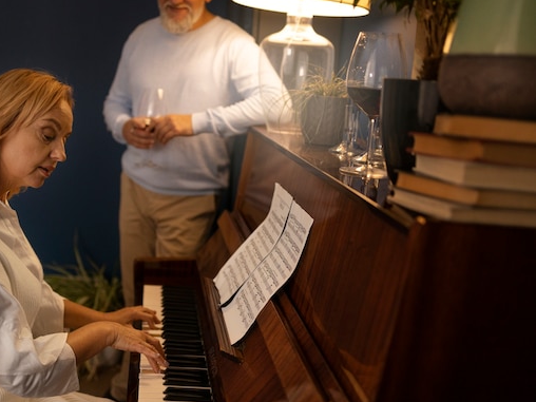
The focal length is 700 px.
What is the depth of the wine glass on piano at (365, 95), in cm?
144.6
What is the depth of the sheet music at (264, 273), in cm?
154.2
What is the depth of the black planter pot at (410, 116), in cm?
110.3
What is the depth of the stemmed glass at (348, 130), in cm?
177.1
